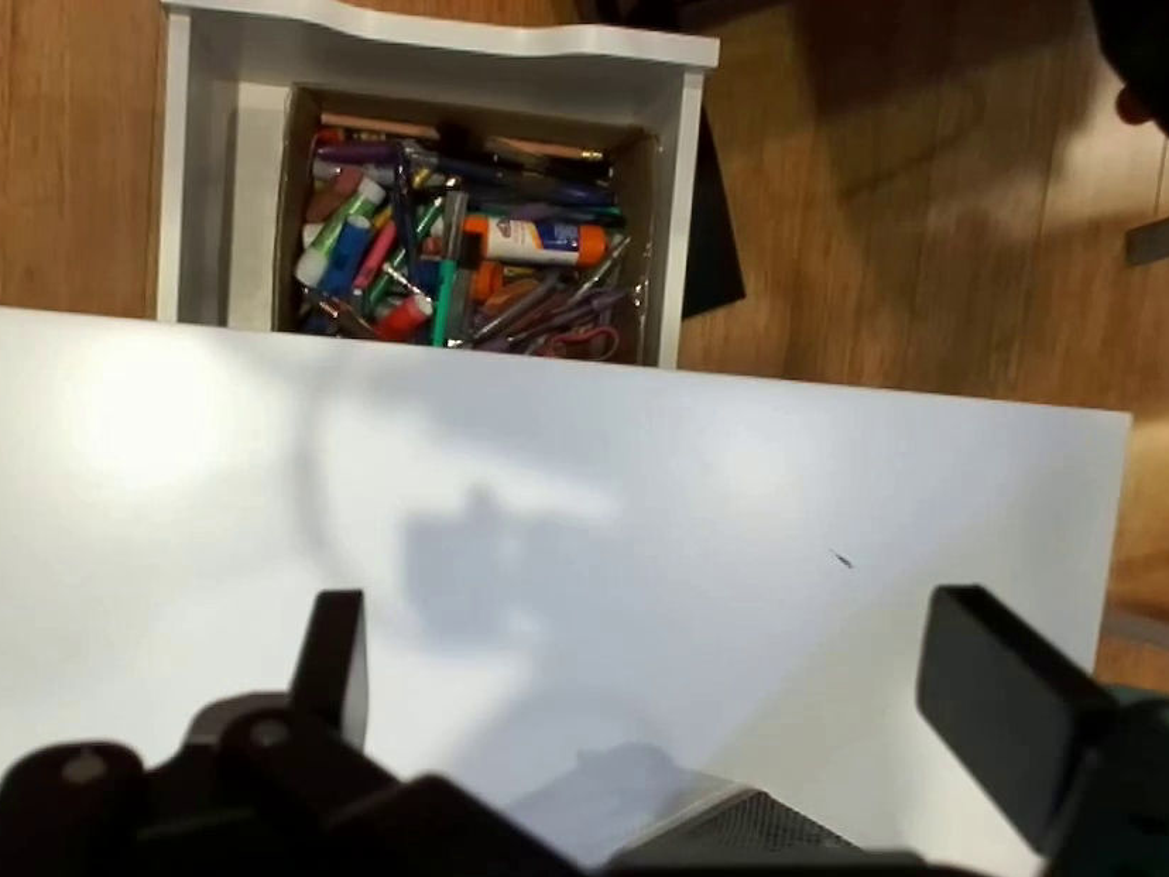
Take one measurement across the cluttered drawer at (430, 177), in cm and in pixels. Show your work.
Physical span ≈ 31.9 cm
Endpoints: (164, 153), (690, 202)
Span in the image = √((690 - 164)² + (202 - 153)²) = 528 px
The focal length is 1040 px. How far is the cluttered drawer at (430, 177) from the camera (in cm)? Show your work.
Distance = focal length · physical span / span in the image = 1040 · 31.9 / 528 = 62.8 cm
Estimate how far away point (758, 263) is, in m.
1.133
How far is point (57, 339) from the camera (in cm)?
35.2
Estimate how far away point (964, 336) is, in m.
1.167
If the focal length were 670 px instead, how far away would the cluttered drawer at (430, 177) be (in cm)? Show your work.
Distance = focal length · physical span / span in the image = 670 · 31.9 / 528 = 40.5 cm
